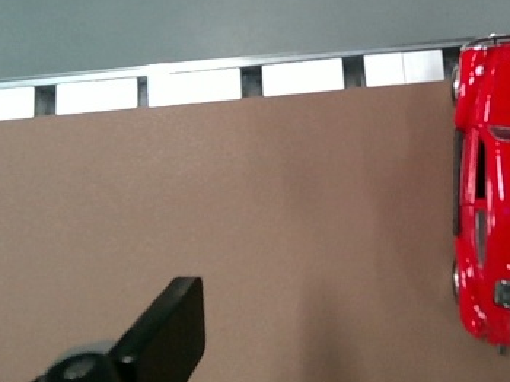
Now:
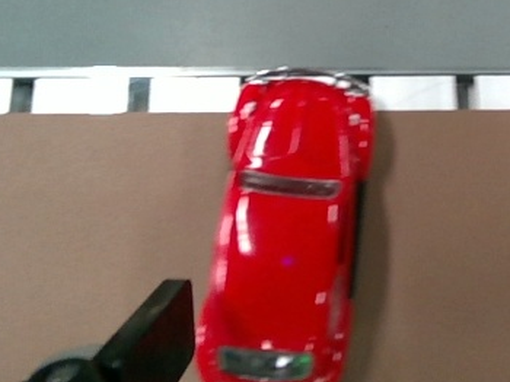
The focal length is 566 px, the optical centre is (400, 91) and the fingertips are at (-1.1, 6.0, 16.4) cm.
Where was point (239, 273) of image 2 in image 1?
[505, 217]
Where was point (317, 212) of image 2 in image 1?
out of view
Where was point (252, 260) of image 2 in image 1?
out of view
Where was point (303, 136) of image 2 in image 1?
out of view
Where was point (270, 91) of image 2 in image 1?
[492, 54]
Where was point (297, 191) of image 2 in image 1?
out of view
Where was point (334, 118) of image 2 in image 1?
out of view
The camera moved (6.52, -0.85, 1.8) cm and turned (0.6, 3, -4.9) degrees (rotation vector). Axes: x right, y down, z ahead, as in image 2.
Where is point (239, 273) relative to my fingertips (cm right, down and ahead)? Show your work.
Same point in image 1: (505, 217)
Lens distortion: small
Corrected for the turn = (505, 217) rotated by (-0.6, -3, 4.9) degrees = (464, 229)
Shift in x = 464 - 239 = 225 px
Pixels from centre = 464 - 400 = 64 px
Depth = (focal length * move right - pixels from centre * move ahead) / shift = (566 * 6.52 - 64 * 1.8) / 225 = (3690.32 - 115.2) / 225 = 3575.12 / 225 = 15.9 cm
Right of the camera = (x - centre x) * depth / focal length = (239 - 400) * 15.9 / 566 = -4.5 cm
Down from the camera = (y - centre y) * depth / focal length = (273 - 91) * 15.9 / 566 = 5.1 cm
Offset = (right, down, depth) - fingertips = (-4.5, 5.1, 15.9) - (-1.1, 6.0, 16.4) = (-3.4, -0.9, -0.5) cm
If I closed now, would that point be between the fingertips? maybe
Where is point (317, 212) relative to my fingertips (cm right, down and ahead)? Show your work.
Same point in image 1: out of view, so can't triangulate
Depth by eye ≈ 16.3 cm
Right of the camera = (x - centre x) * depth / focal length = (317 - 400) * 16.3 / 566 = -2.4 cm
Down from the camera = (y - centre y) * depth / focal length = (212 - 91) * 16.3 / 566 = 3.5 cm
Offset = (right, down, depth) - fingertips = (-2.4, 3.5, 16.3) - (-1.1, 6.0, 16.4) = (-1.3, -2.5, -0.1) cm
If I closed now, would that point be between the fingertips? no
